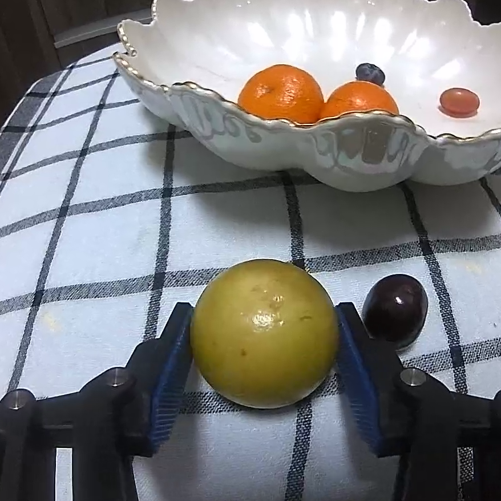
1. To look directly at the blueberry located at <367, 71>, should a person sharing the camera's viewpoint turn right or left?
right
2. If an editor dragged the two together until they overlapped, respecting occlusion by depth, which of the yellow-green fruit located at <262, 323> or the blueberry would stay fully visible?
the yellow-green fruit
3. Suppose a radar at the camera lens pinged once. Would the echo off the blueberry arrive before the echo off the yellow-green fruit located at <262, 323>?
no
